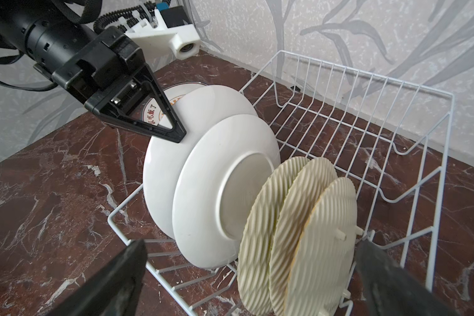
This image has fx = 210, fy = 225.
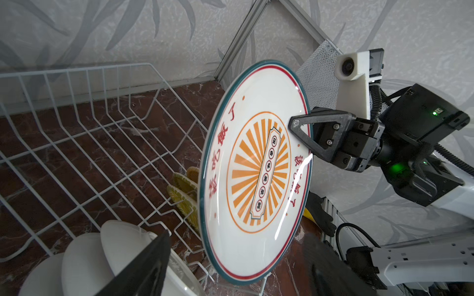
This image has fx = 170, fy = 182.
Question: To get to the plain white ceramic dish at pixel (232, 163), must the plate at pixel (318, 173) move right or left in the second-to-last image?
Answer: Left.

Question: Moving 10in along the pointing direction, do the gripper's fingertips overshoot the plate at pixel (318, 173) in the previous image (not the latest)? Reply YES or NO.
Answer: YES.

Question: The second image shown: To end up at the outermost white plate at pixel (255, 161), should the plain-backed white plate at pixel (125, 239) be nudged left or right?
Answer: Right.

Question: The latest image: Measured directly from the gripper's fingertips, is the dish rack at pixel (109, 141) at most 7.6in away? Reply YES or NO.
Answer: NO.

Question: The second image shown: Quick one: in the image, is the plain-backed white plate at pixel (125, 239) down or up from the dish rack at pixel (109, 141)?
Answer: Down.

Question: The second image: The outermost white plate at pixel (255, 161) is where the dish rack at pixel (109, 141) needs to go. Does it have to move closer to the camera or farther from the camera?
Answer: Closer.

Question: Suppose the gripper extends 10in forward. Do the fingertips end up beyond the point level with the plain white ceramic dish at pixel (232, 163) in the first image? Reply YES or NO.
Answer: YES.

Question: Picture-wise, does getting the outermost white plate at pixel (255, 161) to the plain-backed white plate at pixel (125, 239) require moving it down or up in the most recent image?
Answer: Down.

